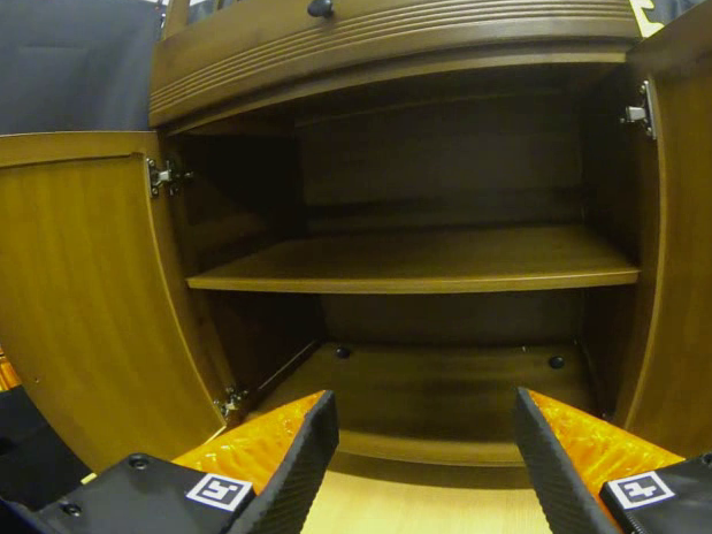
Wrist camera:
### Tell me the distance between the camera and the shoe cabinet at <423, 165>. No need to be exact.
about 64 cm

### Compute the norm of the vector from point <236, 414> to the shoe cabinet at <423, 165>. No need to be exact.
about 60 cm

### the depth at point <320, 198>? No need to be exact.
about 75 cm

### In this picture, how far from the camera is point <236, 414>? No need to be exact.
about 56 cm

